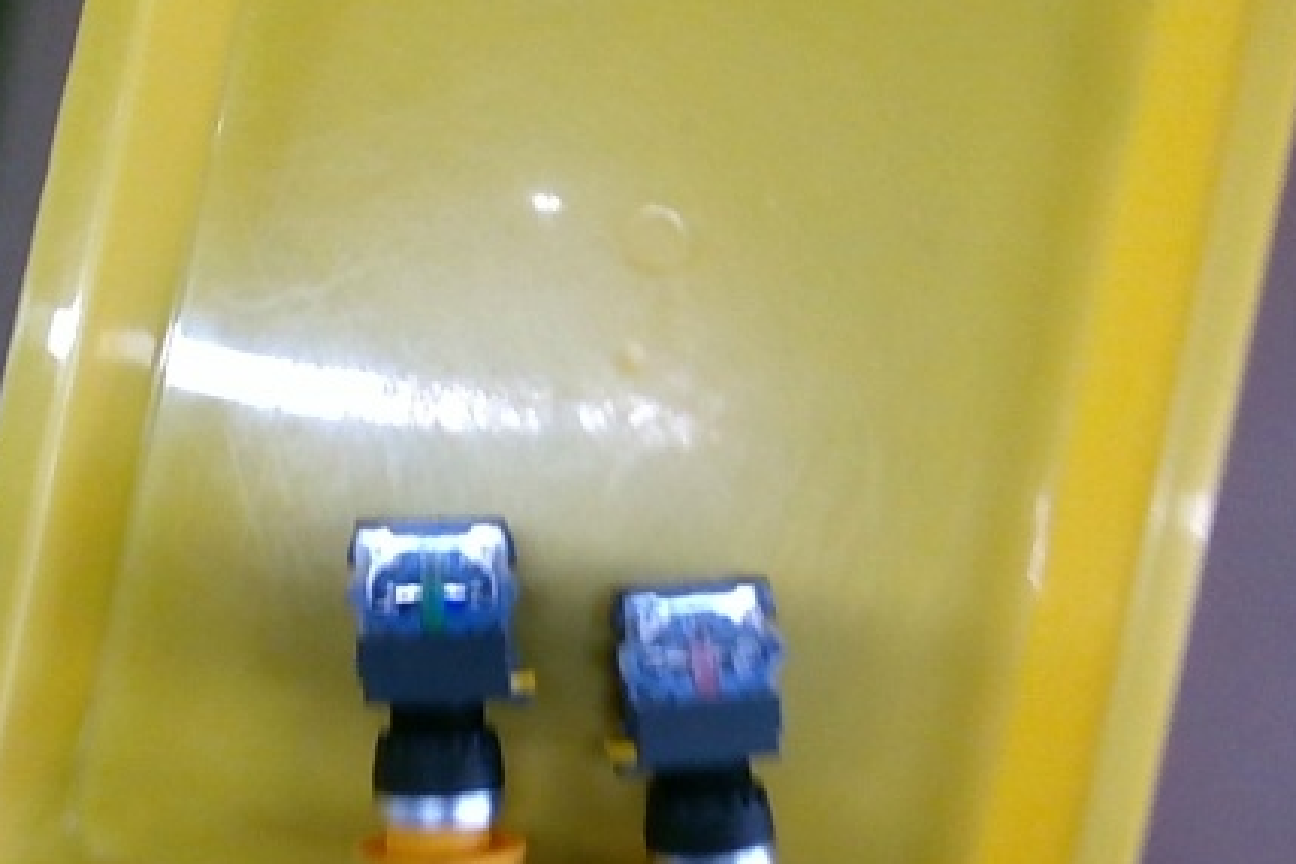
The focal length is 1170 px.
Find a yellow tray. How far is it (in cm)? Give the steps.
Position in the image: (690, 176)
Opposite edges: (32, 264), (1213, 505)
Span in pixels = sqrt((1213 - 32)**2 + (505 - 264)**2) = 1205 px
True span ~ 26.5 cm
Distance from the camera = focal length * true span / span in pixels = 1170 * 26.5 / 1205 = 25.7 cm
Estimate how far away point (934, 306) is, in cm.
28.4
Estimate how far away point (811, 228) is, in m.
0.282
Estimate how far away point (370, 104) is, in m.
0.276
